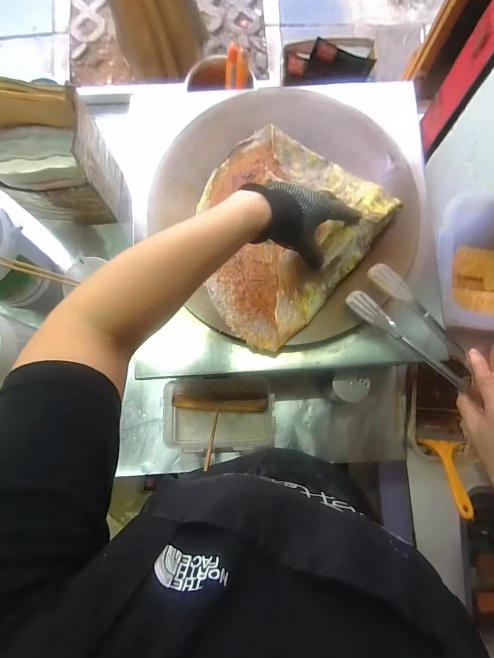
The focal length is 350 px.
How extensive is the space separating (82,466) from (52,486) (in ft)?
0.073

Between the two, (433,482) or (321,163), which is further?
(433,482)

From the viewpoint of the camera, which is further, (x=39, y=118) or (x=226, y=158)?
(x=39, y=118)

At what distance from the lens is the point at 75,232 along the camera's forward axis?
832 mm

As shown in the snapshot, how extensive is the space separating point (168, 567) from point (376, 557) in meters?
0.155

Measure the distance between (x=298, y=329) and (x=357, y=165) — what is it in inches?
10.80

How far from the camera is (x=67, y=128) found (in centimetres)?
61.4

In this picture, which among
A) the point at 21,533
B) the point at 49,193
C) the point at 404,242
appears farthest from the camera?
the point at 49,193

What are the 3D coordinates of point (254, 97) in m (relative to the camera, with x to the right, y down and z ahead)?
(0.017, -0.353, 0.578)

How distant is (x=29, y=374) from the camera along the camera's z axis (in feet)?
0.798

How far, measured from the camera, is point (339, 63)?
0.646 metres

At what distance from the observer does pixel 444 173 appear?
771mm

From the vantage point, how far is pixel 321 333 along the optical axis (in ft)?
1.620

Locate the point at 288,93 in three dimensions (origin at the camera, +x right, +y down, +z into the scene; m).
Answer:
(0.070, -0.366, 0.585)

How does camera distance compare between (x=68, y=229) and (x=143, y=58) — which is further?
(x=143, y=58)

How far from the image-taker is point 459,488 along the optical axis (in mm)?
526

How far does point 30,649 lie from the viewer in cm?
13.4

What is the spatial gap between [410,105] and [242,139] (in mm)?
288

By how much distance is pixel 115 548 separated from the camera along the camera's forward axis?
0.191 m

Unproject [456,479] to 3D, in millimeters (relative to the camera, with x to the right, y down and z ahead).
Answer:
(353, 254, 538)

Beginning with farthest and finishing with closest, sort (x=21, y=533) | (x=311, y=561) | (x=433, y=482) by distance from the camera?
1. (x=433, y=482)
2. (x=311, y=561)
3. (x=21, y=533)

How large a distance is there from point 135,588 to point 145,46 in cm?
244.1

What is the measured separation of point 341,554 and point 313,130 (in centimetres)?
57.4
